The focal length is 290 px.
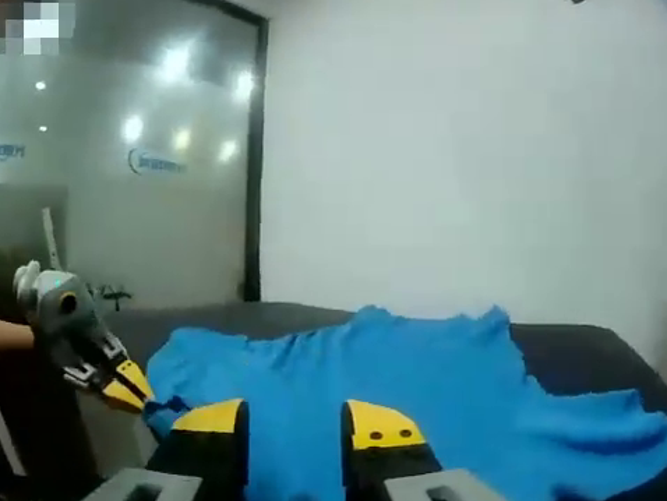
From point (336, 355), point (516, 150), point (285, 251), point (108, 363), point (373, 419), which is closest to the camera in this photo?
point (373, 419)

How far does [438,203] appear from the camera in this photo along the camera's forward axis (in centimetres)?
76.2

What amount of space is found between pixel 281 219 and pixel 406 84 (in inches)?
27.64

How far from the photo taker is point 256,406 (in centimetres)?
23.1

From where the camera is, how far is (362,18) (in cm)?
91.1

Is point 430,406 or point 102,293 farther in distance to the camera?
point 102,293

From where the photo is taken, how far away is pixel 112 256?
0.80 metres

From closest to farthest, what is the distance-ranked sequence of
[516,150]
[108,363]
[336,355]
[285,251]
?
1. [108,363]
2. [336,355]
3. [516,150]
4. [285,251]

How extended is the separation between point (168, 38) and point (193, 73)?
0.23 meters

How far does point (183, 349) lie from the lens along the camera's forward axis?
0.36 metres

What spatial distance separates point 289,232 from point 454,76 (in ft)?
2.68

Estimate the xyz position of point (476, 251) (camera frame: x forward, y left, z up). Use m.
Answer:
(0.691, -0.366, 0.000)

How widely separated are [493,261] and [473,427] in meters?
0.56

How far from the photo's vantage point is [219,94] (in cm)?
113.5

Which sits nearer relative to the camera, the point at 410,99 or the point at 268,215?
the point at 410,99

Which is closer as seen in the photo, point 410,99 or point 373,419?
point 373,419

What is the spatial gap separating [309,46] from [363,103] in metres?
0.49

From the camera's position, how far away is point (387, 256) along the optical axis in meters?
0.86

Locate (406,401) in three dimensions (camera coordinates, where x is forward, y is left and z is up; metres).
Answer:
(0.253, -0.074, -0.143)

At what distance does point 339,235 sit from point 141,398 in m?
0.81

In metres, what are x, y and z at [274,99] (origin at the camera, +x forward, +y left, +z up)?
(1.235, 0.259, 0.711)

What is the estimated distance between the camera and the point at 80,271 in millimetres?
706

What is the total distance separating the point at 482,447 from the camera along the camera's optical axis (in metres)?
0.16
